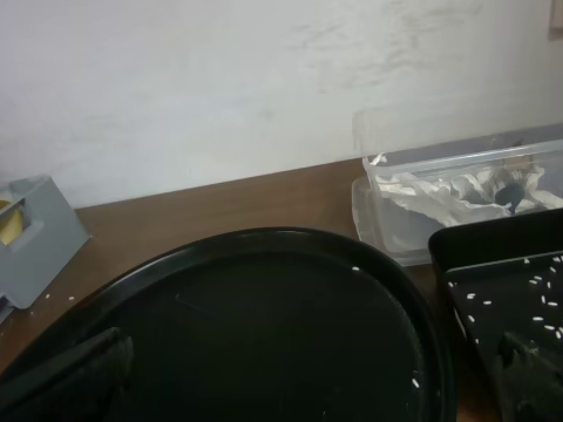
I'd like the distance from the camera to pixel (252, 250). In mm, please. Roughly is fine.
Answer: It's about 441 mm away.
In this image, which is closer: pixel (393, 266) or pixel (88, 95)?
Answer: It looks like pixel (393, 266) is nearer.
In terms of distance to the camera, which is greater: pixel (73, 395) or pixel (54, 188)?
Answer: I'd go with pixel (54, 188).
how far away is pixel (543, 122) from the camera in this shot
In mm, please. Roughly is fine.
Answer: Pixel (543, 122) sits about 555 mm away.
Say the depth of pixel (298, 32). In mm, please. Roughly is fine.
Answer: It's roughly 522 mm from the lens.
